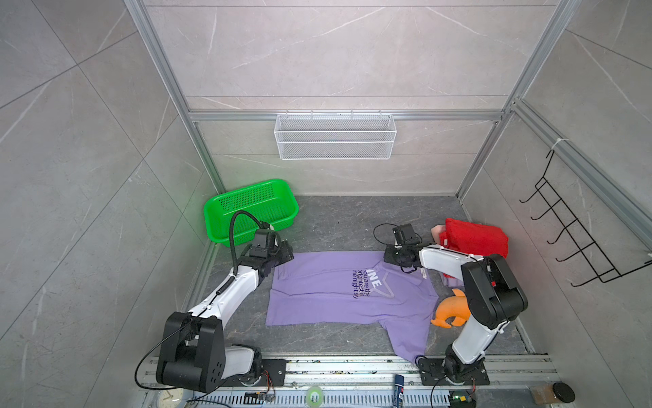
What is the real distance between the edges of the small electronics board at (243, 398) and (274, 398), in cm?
11.2
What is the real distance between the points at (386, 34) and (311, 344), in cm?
99.5
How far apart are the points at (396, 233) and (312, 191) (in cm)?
56.4
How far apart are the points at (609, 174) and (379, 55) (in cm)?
69.5
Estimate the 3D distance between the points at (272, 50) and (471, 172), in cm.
96.0
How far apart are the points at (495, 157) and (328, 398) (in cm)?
107.7
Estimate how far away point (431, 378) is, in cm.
73.7
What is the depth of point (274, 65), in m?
0.81
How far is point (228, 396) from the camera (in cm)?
71.7
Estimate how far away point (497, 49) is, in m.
0.78
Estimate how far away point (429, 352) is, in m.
0.79
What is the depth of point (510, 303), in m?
0.49
